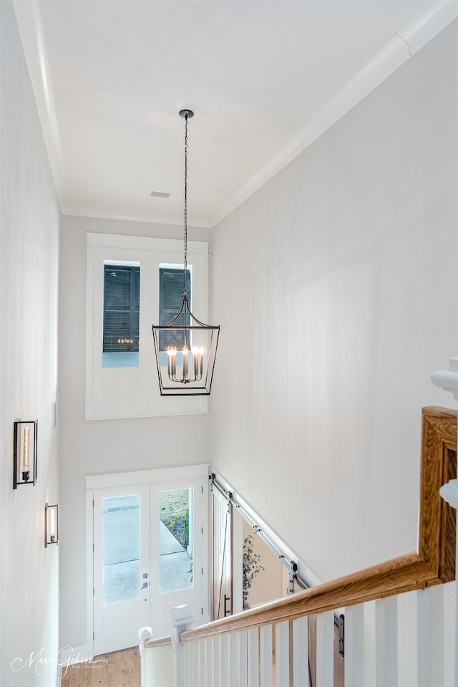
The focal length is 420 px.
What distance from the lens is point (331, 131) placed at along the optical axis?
2.61m

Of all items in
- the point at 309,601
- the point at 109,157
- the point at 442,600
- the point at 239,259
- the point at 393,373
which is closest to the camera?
the point at 442,600

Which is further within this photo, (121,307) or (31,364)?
(121,307)

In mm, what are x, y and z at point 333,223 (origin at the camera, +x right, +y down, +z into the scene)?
(646, -741, 2580)

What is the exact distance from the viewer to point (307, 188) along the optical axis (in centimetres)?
289

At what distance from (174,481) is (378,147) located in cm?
423

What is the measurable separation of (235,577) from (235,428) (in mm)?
1636

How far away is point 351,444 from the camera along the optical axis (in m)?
2.40

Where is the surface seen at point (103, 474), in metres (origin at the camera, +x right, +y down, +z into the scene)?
(-1.45, 1.51, 4.79)

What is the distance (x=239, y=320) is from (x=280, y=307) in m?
0.94

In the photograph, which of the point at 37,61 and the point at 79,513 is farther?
the point at 79,513

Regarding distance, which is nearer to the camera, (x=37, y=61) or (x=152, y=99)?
(x=37, y=61)

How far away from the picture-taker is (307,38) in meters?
2.06

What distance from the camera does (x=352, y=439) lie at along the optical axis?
7.87ft

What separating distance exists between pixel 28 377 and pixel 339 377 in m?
1.73

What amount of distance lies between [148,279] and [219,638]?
152 inches

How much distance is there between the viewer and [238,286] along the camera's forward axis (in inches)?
166

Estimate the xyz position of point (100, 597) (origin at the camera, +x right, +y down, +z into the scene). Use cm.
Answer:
(-147, 291, 477)

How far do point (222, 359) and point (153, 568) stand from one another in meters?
2.70

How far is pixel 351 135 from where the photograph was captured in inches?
95.0

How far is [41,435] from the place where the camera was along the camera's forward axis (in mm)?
2549

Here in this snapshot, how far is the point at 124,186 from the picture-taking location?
4066 mm

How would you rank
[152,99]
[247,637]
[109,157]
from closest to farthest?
1. [247,637]
2. [152,99]
3. [109,157]
